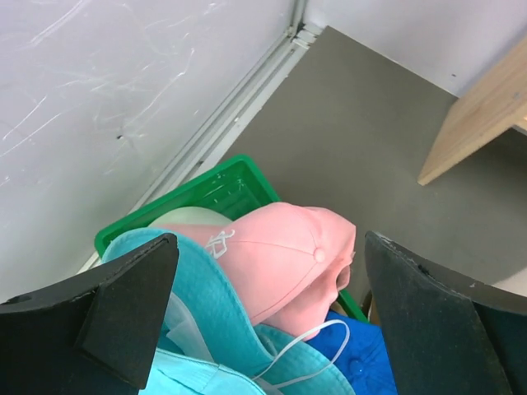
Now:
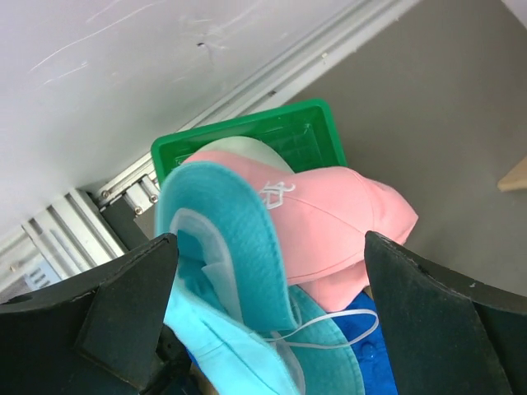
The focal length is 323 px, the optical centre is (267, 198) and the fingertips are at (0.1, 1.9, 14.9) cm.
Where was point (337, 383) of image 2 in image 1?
out of view
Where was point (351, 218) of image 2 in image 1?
[294, 243]
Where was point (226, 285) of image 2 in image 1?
[194, 342]
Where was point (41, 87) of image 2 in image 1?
out of view
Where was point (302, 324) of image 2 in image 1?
[278, 355]
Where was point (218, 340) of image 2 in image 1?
[195, 393]
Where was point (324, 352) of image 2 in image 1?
[312, 381]
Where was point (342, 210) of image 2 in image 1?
[284, 238]
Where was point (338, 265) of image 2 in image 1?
[295, 289]
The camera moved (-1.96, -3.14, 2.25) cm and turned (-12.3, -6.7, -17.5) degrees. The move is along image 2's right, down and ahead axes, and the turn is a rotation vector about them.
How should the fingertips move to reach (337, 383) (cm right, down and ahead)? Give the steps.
Match in image 1: out of view, so can't triangulate
Depth ≈ 29.6 cm
Right of the camera ≈ 6.4 cm
Down from the camera ≈ 17.2 cm
Offset = (right, down, depth) - fingertips = (6.4, 17.2, 29.6) - (0.1, 1.9, 14.9) = (6.3, 15.3, 14.7) cm
Is that point where the fingertips would close? no
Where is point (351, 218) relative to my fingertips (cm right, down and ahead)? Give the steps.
Match in image 1: (294, 243)
Lens distortion: small
With the camera's turn undone = (294, 243) rotated by (12.3, 6.7, 17.5) degrees = (327, 186)
Shift in y = 186 - 218 = -32 px
Pixels from centre = 186 - 198 = -12 px
Depth = (focal length × move down - pixels from centre × move ahead) / shift = (323 × (-3.14) - (-12) × 2.25) / (-32) = (-1014.22 - (-27)) / (-32) = -987.22 / (-32) = 30.9 cm
Right of the camera = (x - centre x) × depth / focal length = (351 - 267) × 30.9 / 323 = 8.0 cm
Down from the camera = (y - centre y) × depth / focal length = (218 - 198) × 30.9 / 323 = 1.9 cm
Offset = (right, down, depth) - fingertips = (8.0, 1.9, 30.9) - (0.1, 1.9, 14.9) = (7.9, 0.0, 16.0) cm
Is that point where the fingertips would close? no
